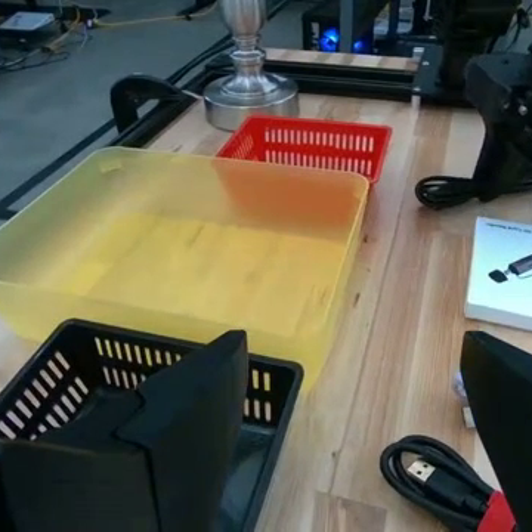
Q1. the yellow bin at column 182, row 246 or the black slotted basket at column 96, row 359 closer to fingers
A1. The black slotted basket.

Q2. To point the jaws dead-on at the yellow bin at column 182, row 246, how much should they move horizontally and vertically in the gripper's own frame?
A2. 13.1 cm left; 7.1 cm down.

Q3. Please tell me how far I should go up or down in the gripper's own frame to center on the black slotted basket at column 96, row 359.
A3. 9.9 cm down.

